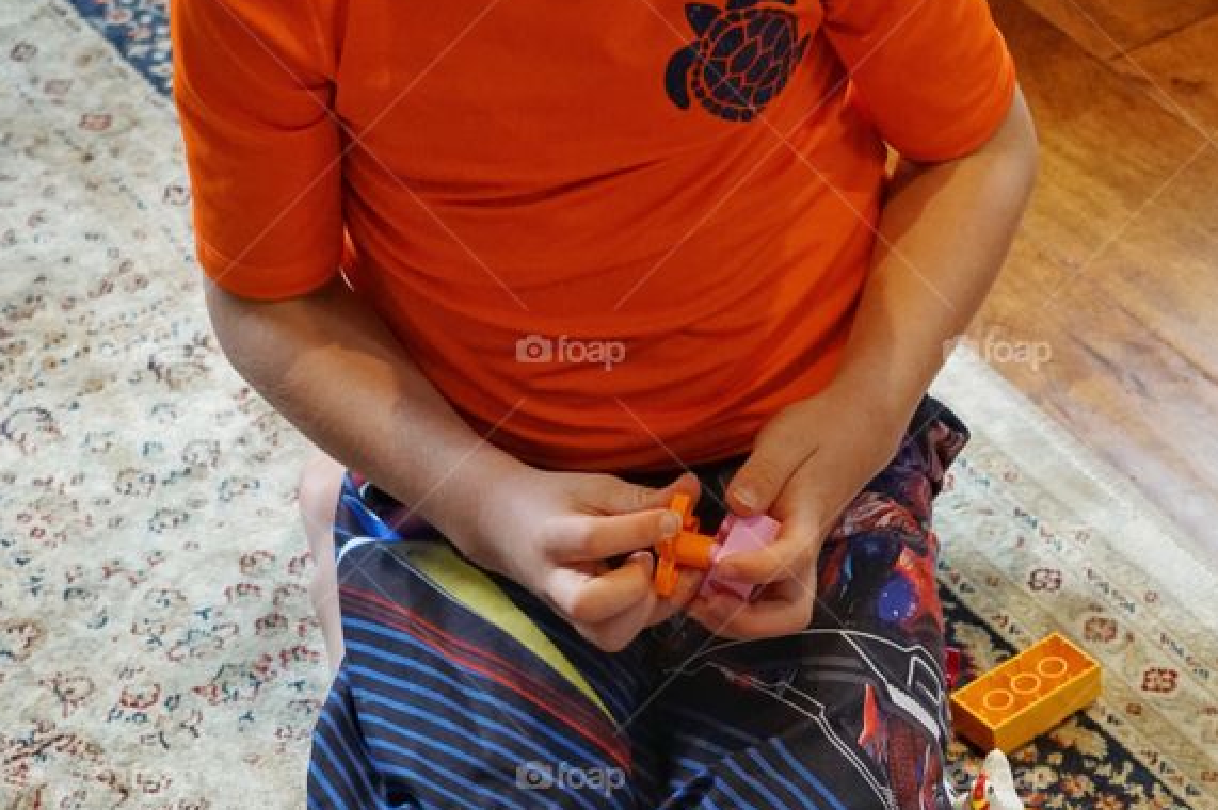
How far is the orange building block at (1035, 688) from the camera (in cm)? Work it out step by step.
Endpoints: (957, 737), (1091, 658)
Real size: about 7.7 cm
Size in pixels = sqrt((1091 - 957)^2 + (737 - 658)^2) = 156 px
Focal length: about 2820 px
Distance = focal length * real size / size in pixels = 2820 * 7.7 / 156 = 139.2 cm
